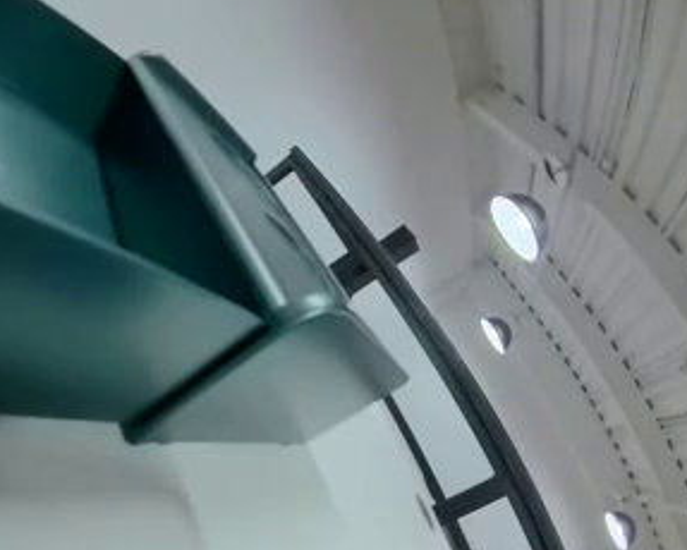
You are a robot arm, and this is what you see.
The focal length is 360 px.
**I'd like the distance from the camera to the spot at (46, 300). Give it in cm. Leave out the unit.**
6.4

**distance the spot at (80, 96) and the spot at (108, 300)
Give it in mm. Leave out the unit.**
262

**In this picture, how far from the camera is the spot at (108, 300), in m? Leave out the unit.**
0.074

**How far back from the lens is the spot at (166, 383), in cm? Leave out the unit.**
11.1

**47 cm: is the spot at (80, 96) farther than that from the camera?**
No

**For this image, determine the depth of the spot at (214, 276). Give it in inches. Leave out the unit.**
5.1

